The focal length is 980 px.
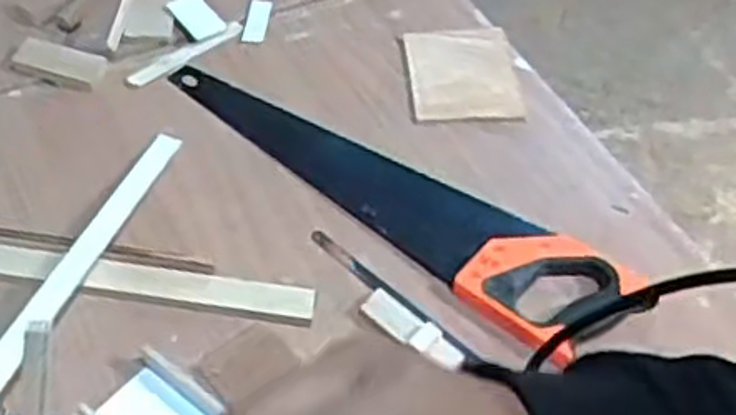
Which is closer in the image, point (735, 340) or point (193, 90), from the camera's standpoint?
point (735, 340)

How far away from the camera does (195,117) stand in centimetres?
99.8

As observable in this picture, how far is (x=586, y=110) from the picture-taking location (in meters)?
2.07

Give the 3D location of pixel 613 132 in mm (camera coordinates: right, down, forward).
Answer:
(499, -154, 2039)

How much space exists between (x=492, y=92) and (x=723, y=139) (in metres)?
1.19

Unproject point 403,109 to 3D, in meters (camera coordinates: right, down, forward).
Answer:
(0.037, -0.104, 1.039)

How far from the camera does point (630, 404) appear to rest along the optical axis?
1.288 feet

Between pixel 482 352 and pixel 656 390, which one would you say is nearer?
pixel 656 390

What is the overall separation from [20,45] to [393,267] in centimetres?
48.3

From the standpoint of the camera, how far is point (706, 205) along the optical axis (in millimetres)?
1958

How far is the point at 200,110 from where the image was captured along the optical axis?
39.52 inches

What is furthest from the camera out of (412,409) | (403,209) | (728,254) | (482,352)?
(728,254)

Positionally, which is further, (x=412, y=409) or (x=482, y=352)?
(x=482, y=352)

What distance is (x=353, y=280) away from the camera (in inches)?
35.10

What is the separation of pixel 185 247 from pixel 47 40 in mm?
334

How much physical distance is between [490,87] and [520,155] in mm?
101

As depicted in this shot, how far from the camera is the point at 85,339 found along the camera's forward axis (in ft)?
2.70

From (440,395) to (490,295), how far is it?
1.868 feet

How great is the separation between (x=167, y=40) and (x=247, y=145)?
0.19m

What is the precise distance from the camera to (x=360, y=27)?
1.12 metres

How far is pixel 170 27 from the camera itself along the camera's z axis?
1085 millimetres

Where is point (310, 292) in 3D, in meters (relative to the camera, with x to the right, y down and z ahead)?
(-0.051, 0.075, 0.874)

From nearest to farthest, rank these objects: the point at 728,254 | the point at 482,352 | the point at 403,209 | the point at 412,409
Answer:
the point at 412,409, the point at 482,352, the point at 403,209, the point at 728,254
